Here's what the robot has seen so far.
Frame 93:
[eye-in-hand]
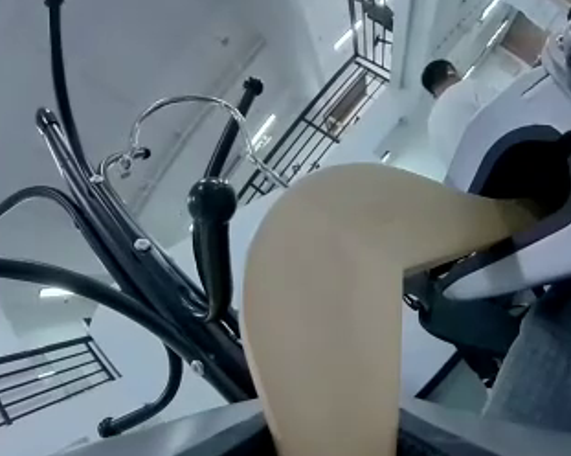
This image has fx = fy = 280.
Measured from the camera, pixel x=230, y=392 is 6.9 inches away.
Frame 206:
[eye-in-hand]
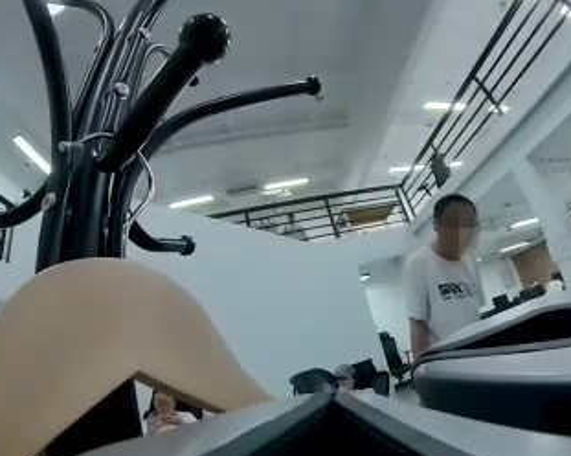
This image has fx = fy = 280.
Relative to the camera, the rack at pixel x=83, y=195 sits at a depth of 6.3 inches.
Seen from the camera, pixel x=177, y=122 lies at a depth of 8.9 inches.
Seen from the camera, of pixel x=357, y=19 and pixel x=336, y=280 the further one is pixel x=357, y=19.
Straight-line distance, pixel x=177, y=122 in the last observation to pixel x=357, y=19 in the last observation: 171.9 inches.
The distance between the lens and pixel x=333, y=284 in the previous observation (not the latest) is 3.5 inches.
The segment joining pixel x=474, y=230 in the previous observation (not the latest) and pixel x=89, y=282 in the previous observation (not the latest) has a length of 9.2 inches.
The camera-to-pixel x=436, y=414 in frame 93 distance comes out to 2.7 inches.
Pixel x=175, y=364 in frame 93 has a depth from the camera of 8.0 inches.
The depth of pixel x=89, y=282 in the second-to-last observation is 7.1 inches.
